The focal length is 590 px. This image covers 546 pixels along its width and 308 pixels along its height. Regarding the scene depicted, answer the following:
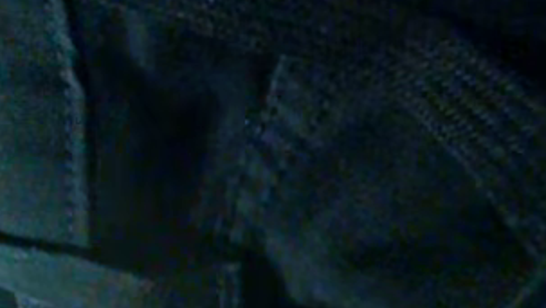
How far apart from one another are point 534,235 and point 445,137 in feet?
0.046

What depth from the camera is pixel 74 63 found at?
0.077 m

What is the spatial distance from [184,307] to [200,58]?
0.040 m

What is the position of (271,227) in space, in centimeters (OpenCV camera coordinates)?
(0.0, 1.1, 8.6)

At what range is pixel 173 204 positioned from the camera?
0.291 feet

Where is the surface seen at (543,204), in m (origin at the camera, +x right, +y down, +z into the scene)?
(0.028, 0.005, 0.060)

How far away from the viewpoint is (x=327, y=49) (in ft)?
0.222

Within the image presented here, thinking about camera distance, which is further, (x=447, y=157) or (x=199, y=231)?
(x=199, y=231)

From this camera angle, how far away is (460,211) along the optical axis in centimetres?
6.7

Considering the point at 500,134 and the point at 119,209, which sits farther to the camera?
the point at 119,209

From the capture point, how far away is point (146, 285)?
0.092m

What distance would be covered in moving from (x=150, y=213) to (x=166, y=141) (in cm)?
1.3

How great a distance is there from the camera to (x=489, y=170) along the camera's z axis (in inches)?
2.49

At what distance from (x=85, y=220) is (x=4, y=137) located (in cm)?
1.7

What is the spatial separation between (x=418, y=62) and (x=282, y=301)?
0.144 ft

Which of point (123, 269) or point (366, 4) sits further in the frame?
point (123, 269)

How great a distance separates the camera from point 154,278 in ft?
0.300

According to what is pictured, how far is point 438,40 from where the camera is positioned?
0.208ft

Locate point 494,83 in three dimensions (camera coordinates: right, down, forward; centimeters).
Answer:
(2.4, -0.7, 6.1)

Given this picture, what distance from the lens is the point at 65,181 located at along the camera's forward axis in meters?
0.088

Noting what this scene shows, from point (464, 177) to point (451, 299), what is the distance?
15 millimetres
